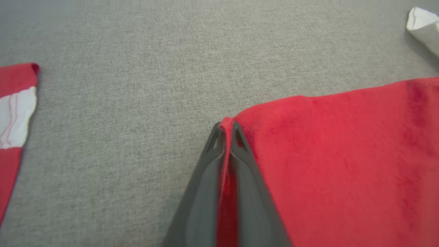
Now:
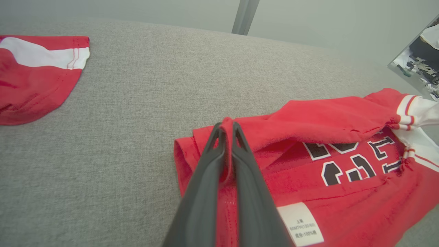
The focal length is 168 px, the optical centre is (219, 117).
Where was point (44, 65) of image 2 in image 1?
out of view
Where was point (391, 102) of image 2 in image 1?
out of view
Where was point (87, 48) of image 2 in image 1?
[32, 90]
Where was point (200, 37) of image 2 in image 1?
[225, 11]
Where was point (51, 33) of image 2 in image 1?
out of view
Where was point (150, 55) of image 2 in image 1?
[139, 79]
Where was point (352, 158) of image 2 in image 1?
out of view
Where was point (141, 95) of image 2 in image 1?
[124, 198]
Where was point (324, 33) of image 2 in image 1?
out of view
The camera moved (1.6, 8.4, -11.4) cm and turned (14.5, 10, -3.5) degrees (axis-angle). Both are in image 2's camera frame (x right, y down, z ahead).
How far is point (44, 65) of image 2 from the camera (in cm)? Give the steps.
Match in image 1: out of view, so can't triangulate
Depth by eye ≈ 16.9 cm
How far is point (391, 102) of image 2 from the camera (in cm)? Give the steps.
Match in image 1: out of view, so can't triangulate
Depth by eye ≈ 25.9 cm
